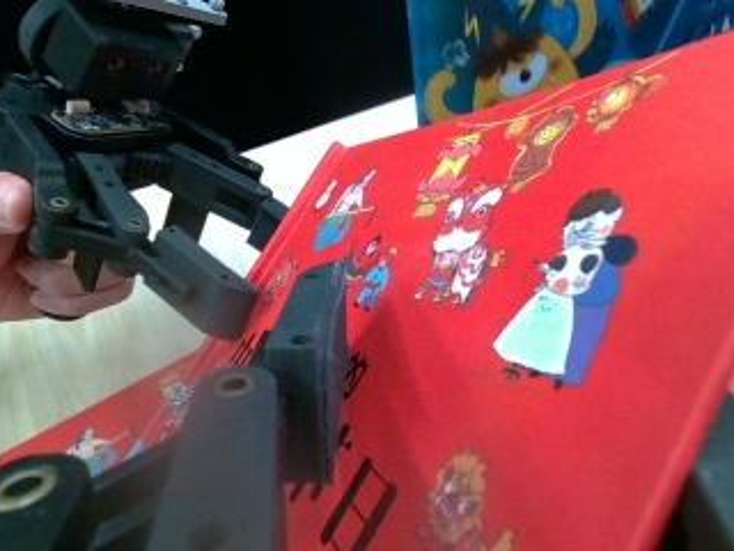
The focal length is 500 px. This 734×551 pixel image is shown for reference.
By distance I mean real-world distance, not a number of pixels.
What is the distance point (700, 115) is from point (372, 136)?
47.3cm

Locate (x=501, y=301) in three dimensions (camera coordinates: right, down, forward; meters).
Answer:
(0.022, 0.004, 0.080)

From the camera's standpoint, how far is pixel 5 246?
0.213m

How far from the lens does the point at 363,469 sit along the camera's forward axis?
0.270 feet

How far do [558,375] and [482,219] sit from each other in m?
0.040

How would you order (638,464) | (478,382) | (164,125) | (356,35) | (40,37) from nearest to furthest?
(638,464), (478,382), (40,37), (164,125), (356,35)

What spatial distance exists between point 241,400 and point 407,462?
2.8 centimetres

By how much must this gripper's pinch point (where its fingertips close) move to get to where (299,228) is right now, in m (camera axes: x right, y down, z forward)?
(-0.039, -0.027, 0.083)

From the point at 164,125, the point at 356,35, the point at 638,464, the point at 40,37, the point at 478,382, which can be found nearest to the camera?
the point at 638,464

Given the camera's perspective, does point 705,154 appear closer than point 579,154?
Yes

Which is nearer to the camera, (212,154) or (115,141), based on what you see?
(115,141)

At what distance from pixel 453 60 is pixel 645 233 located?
251 millimetres

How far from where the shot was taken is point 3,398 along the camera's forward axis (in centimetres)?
32.3

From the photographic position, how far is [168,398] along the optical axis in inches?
11.23

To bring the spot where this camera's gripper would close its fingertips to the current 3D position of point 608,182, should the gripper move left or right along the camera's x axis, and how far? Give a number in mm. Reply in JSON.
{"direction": "right", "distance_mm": 25}

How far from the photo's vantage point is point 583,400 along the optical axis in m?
0.060

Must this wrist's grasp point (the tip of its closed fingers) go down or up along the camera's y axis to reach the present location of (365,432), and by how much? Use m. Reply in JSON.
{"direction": "down", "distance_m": 0.019}

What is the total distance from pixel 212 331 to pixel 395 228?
7.7 centimetres

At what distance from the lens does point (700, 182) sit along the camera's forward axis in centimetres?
6.3

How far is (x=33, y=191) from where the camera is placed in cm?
17.8

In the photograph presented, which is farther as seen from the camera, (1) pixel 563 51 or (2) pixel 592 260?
(1) pixel 563 51

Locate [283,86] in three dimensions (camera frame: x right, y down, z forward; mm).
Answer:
(-189, -429, 1134)

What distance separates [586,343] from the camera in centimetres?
6.4

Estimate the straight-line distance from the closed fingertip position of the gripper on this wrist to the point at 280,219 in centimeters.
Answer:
12.1

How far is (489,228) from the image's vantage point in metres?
0.093

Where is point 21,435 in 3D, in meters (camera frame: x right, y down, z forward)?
(-0.206, 0.095, 0.302)

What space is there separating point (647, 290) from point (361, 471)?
0.052m
